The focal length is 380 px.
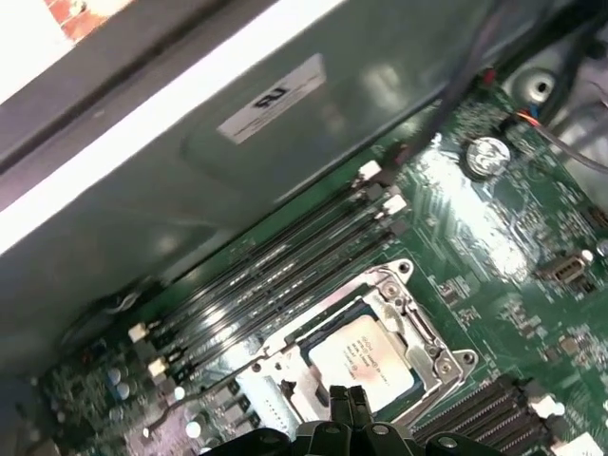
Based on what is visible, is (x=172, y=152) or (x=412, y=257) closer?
(x=172, y=152)

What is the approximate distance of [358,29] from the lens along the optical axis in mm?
88

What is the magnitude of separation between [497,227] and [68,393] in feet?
0.83

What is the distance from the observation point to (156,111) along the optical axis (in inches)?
2.19

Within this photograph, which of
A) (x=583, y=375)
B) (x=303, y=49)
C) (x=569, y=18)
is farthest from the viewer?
(x=569, y=18)

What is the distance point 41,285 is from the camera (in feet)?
0.38

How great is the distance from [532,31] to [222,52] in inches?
8.36

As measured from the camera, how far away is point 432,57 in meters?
0.14

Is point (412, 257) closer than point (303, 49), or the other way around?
point (303, 49)

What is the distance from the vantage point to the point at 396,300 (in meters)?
0.19

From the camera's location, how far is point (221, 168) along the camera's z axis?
0.12 metres

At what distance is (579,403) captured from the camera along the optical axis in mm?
184

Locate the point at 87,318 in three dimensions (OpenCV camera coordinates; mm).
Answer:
(-101, 40, 173)

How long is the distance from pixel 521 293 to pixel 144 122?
0.639 feet

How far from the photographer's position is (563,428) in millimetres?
166

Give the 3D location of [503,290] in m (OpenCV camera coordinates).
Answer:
(0.101, 0.029, 0.190)

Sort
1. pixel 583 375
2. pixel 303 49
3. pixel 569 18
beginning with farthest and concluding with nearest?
pixel 569 18 → pixel 583 375 → pixel 303 49

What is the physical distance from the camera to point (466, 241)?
193mm

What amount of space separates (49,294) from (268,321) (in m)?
0.10

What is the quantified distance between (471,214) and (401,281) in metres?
0.05

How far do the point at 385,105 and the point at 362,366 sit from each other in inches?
4.90

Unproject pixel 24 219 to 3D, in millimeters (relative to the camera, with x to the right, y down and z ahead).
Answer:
(-43, -2, 57)
